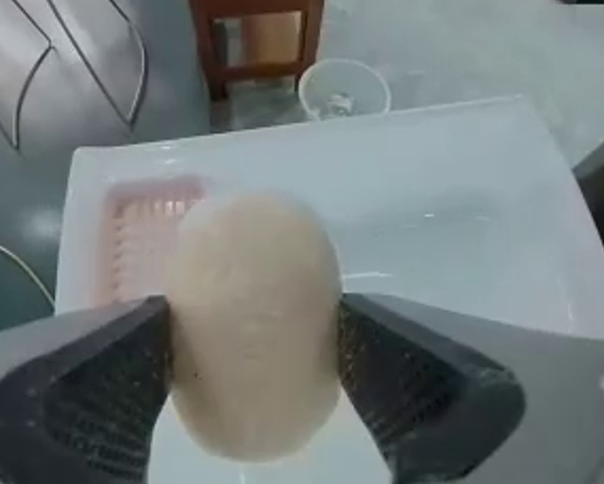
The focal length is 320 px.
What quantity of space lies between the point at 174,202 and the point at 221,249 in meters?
0.11

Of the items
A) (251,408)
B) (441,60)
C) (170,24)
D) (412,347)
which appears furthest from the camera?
(441,60)

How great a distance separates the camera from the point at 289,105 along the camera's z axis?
3.663ft

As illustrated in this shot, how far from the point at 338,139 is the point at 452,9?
1.79 metres

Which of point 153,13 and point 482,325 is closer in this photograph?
point 482,325

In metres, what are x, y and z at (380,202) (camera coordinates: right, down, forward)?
(0.056, -0.026, 0.227)

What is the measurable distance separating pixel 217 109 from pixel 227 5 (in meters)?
0.44

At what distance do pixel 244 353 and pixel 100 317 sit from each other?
0.162 feet

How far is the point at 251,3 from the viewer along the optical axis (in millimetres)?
689

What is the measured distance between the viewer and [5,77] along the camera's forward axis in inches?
26.98

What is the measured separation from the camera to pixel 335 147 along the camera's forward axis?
0.23 meters

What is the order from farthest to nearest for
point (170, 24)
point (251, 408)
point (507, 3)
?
point (507, 3) → point (170, 24) → point (251, 408)

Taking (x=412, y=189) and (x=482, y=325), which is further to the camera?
(x=412, y=189)

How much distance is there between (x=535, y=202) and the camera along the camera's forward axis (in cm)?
23.7

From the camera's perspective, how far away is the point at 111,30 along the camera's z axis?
2.531 feet

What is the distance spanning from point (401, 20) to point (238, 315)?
168.4 cm

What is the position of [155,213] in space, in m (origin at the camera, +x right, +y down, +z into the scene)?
(-0.098, -0.016, 0.201)

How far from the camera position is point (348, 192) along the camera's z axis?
8.90 inches

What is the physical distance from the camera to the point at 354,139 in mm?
233

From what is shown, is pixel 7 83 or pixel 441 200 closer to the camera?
pixel 441 200

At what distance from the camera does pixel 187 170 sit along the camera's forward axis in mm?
211

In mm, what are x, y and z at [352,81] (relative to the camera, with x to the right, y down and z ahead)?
(179, -500, 937)

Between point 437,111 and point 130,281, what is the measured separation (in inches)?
10.40
